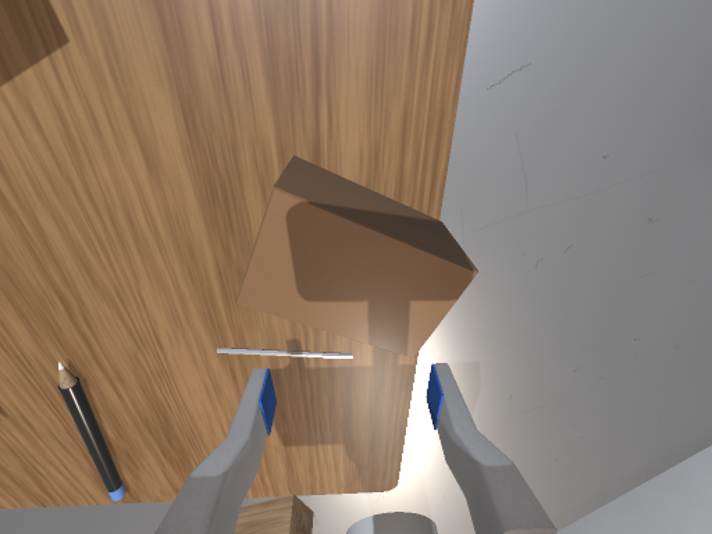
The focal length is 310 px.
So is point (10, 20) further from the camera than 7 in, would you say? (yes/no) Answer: no
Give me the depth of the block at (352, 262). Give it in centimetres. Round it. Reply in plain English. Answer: In this image, the depth of the block at (352, 262) is roughly 10 cm.
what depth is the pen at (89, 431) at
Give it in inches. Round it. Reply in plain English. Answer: Measured from the camera, the pen at (89, 431) is 8 in away.
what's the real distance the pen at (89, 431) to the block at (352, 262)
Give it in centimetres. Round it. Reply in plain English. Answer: A straight line from the pen at (89, 431) to the block at (352, 262) would be 22 cm long.
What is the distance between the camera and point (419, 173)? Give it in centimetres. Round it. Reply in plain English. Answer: From the lens, point (419, 173) is about 13 cm away.
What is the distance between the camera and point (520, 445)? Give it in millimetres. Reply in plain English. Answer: The camera sees point (520, 445) at a depth of 237 mm.
